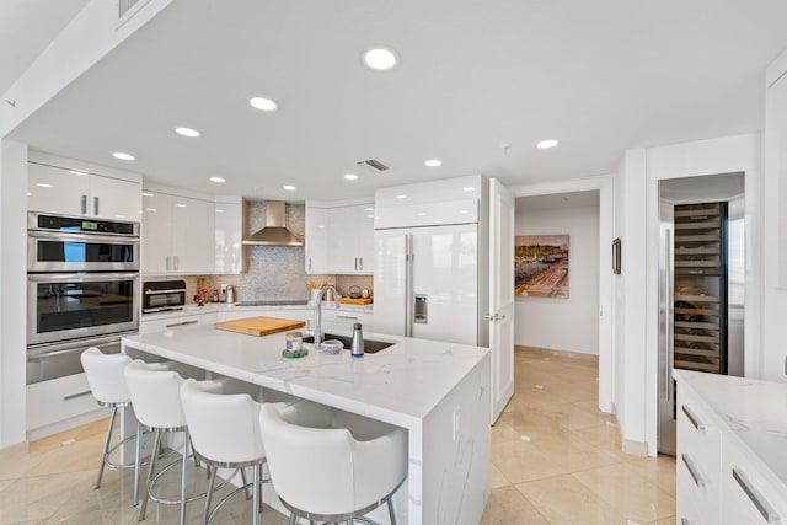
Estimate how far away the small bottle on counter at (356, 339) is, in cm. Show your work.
Endpoints: (357, 321), (357, 357)
Actual size ≈ 20.8 cm
Size in the image = 357 − 321 = 36 px
Focal length ≈ 320 px
Distance = focal length × actual size / size in the image = 320 × 20.8 / 36 = 184.9 cm
